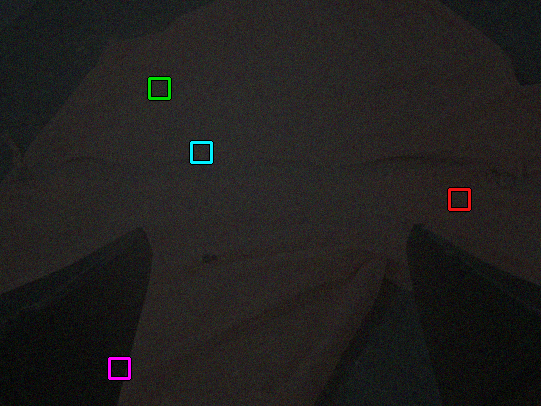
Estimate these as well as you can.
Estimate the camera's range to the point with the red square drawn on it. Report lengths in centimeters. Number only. 36.7
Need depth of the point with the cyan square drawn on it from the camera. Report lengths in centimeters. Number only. 46.9
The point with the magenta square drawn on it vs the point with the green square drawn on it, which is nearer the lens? point with the magenta square drawn on it
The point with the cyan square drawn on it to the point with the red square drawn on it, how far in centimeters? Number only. 25.1
